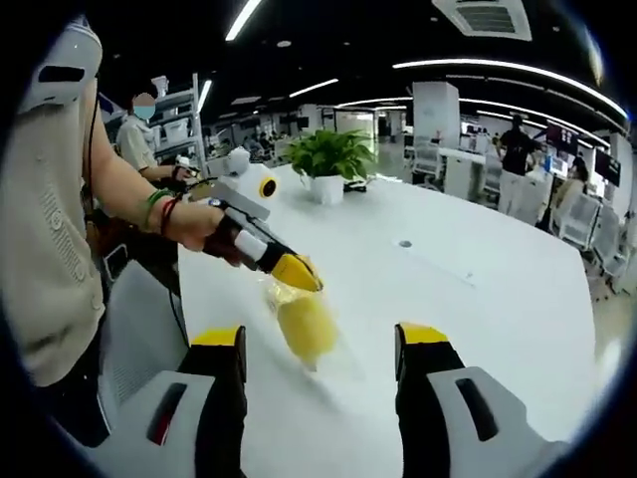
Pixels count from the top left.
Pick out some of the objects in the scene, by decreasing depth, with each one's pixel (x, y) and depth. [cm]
1. black computer monitor: [285, 119]; 564.5 cm
2. black computer monitor: [251, 123]; 537.6 cm
3. gray mesh chair: [427, 160]; 292.4 cm
4. gray mesh chair: [494, 169]; 205.9 cm
5. metal shelf rack: [190, 97]; 165.6 cm
6. green potted plant: [326, 157]; 79.3 cm
7. red bracelet: [168, 206]; 23.3 cm
8. green bracelet: [157, 195]; 23.3 cm

